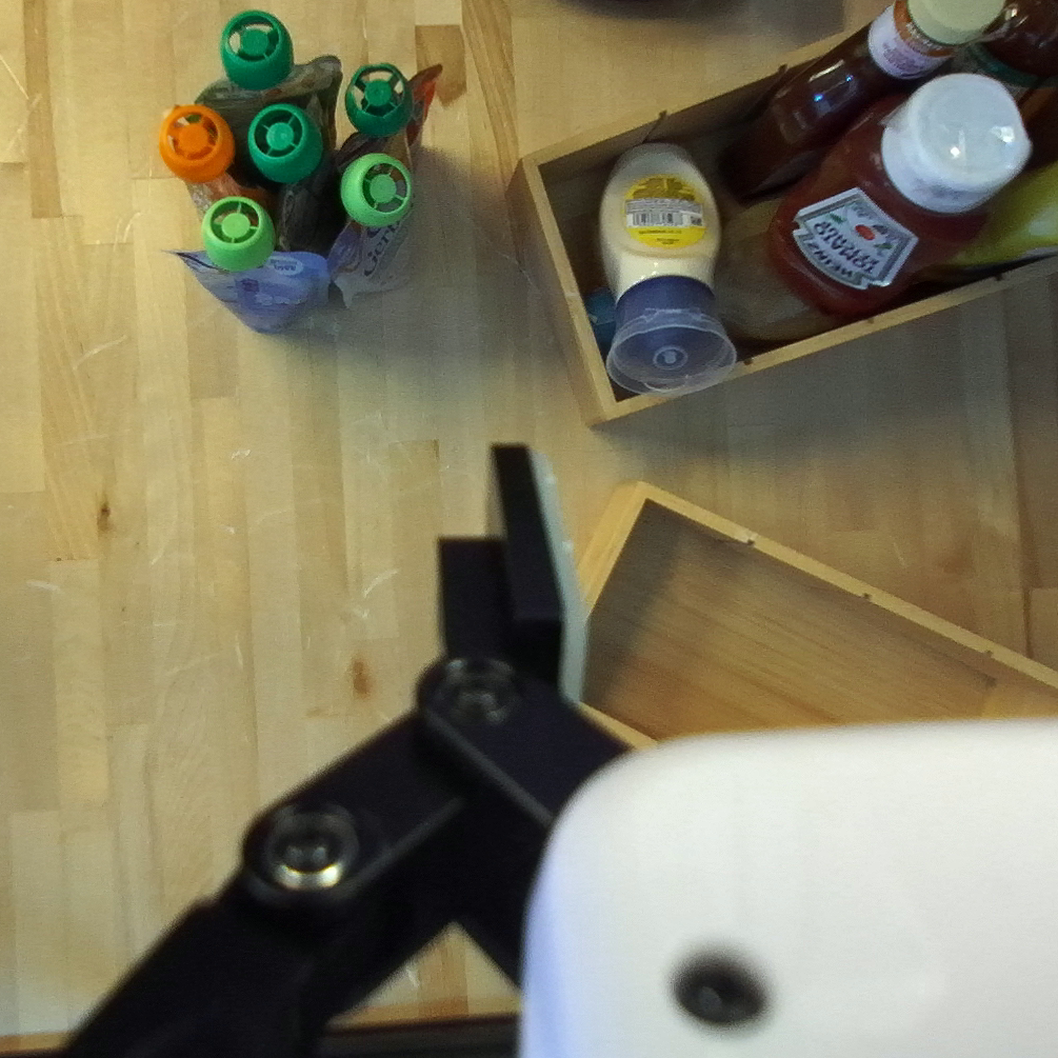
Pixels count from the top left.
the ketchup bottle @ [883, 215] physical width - 0.070 m
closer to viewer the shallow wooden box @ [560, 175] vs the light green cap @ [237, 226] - The light green cap
